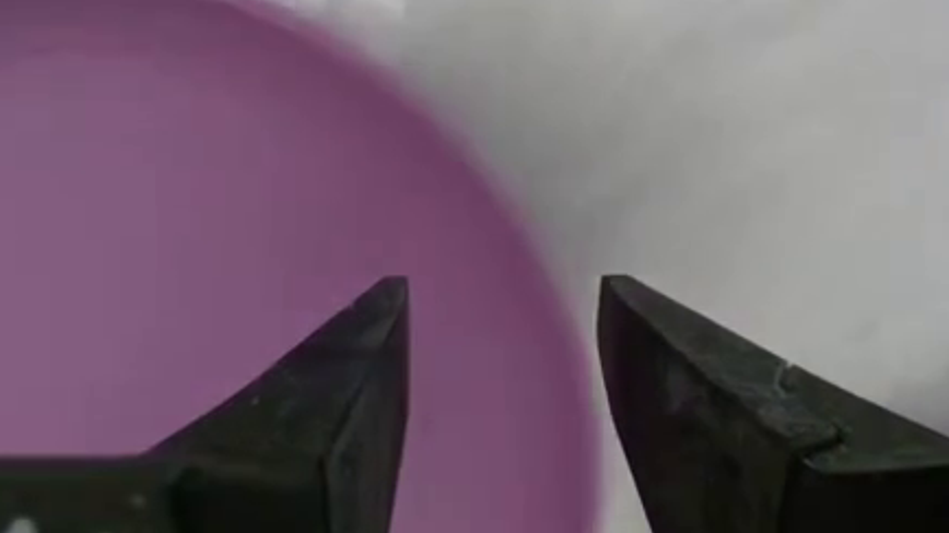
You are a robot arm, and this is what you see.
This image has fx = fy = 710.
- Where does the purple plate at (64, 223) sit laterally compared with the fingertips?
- left: 3.8 in
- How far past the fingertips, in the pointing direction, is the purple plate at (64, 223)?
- 2.0 in
